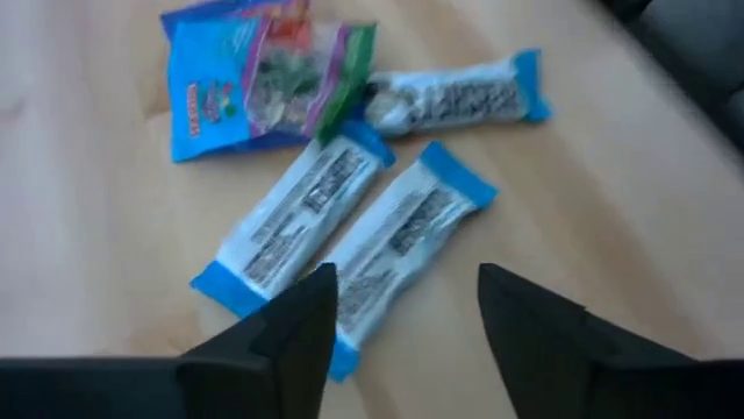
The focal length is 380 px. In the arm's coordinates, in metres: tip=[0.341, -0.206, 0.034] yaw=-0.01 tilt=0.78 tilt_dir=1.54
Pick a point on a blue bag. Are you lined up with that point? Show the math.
Blue bag: pixel (250, 75)
Where the gripper would land if lowered vertically: (402, 298)
Offset right in the image: about -0.061 m
Offset up in the image: about 0.087 m
Image right, in the arm's axes = (cos(yaw), sin(yaw)) = (cos(-0.01), sin(-0.01)) = (1.000, -0.010)
Image up, in the arm's axes = (-sin(yaw), cos(yaw)) = (0.010, 1.000)
Move = offset right * image right + offset up * image up = -0.061 * (1.000, -0.010) + 0.087 * (0.010, 1.000) = (-0.060, 0.088) m
Target = tip + move = (0.341, -0.206) + (-0.060, 0.088) = (0.281, -0.118) m
Length of the move = sqrt((-0.060)^2 + 0.088^2) = 0.107 m
Lined up (within 0.02 m)? 0.107 >= 0.02, so no
